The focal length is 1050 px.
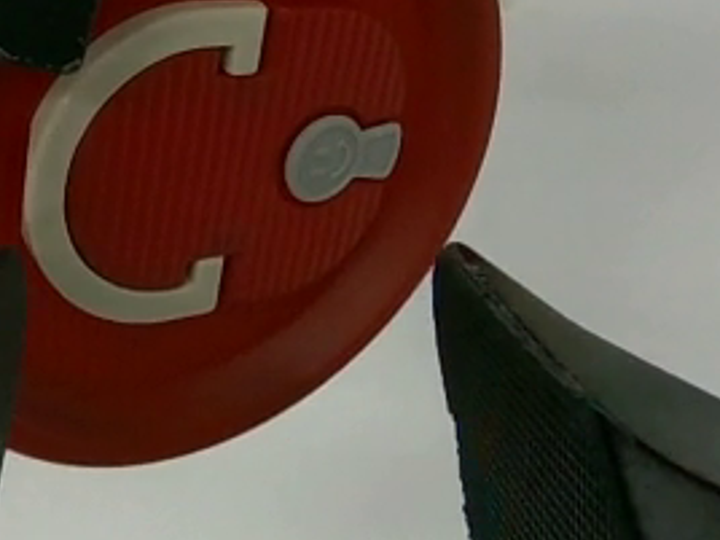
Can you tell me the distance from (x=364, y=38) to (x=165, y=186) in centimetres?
4.1

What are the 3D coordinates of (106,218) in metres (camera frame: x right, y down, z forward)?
(-0.039, -0.008, 0.159)

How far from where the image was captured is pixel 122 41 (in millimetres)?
144

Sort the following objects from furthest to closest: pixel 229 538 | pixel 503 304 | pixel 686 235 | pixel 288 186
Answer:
1. pixel 229 538
2. pixel 686 235
3. pixel 288 186
4. pixel 503 304

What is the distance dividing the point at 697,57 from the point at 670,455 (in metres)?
0.368

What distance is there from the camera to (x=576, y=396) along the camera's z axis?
3.76 inches

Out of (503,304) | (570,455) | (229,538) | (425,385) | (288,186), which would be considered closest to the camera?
(570,455)

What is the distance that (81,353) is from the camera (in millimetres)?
173

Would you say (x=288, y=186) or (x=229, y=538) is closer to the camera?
(x=288, y=186)

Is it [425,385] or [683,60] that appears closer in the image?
[683,60]

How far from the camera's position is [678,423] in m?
0.090

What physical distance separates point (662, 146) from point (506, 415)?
327mm

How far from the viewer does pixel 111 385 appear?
181 mm

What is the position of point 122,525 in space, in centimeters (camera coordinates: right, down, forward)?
(-11.5, 12.2, 50.9)

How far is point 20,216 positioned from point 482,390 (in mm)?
71

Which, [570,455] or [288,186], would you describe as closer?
[570,455]

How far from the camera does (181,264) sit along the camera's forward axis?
17.4 cm

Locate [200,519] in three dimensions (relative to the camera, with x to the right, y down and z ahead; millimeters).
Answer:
(-74, 113, 488)

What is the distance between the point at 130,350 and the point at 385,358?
11.20 inches

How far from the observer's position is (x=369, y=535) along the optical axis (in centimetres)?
44.8

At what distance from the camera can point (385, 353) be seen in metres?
0.460

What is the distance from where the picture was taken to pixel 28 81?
140 mm

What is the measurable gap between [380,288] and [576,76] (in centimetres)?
26.2
